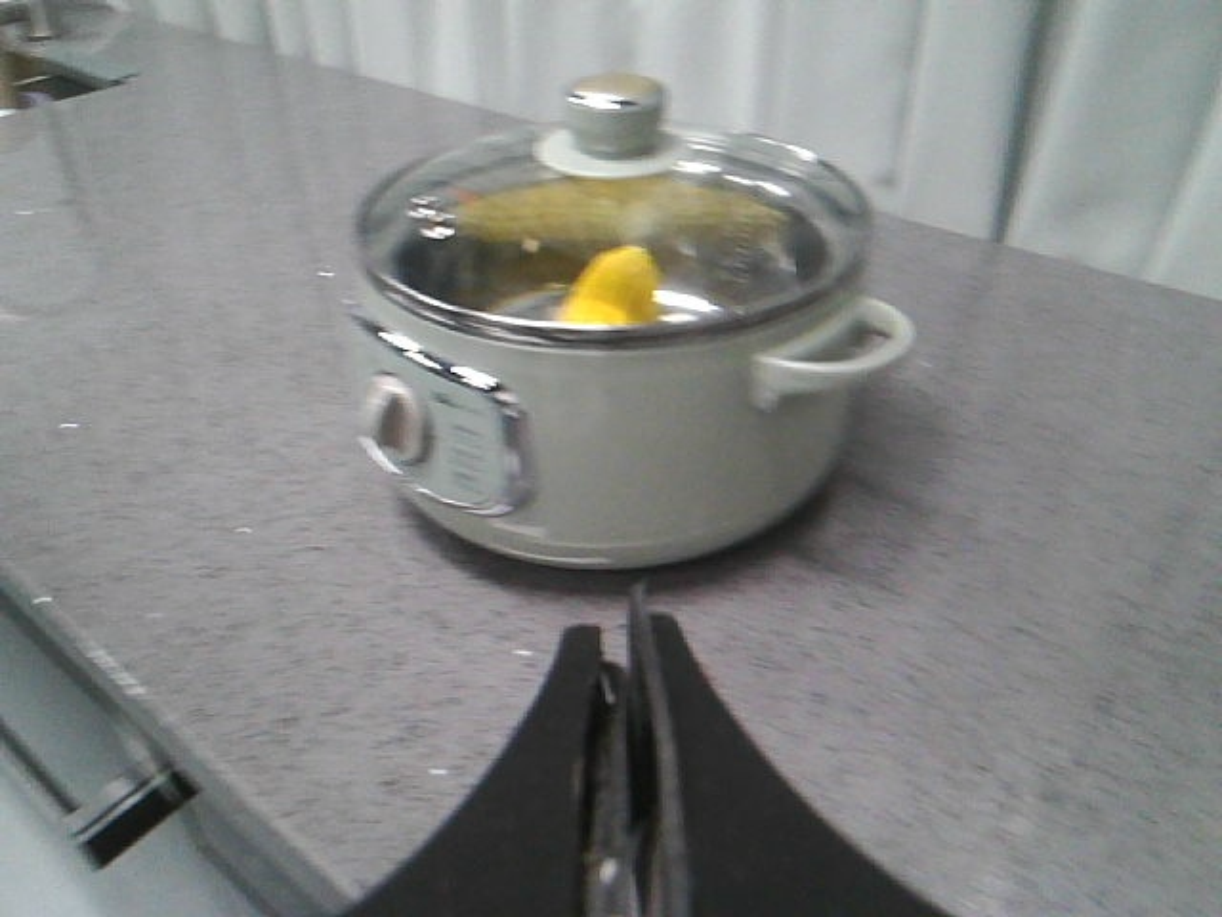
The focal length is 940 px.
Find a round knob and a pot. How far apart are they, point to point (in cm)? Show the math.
Round knob: at (613, 109), depth ≈ 40.4 cm
Pot: at (642, 440), depth ≈ 37.2 cm
Gap in the image plane ≈ 14.2 cm
Depth gap = 40.4 - 37.2 = 3.2 cm
Distance = sqrt(gap in the image plane^2 + depth gap^2) = sqrt(14.2^2 + 3.2^2) = 14.6 cm
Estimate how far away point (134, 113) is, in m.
1.009
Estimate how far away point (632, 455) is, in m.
0.376
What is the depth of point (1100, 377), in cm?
57.5
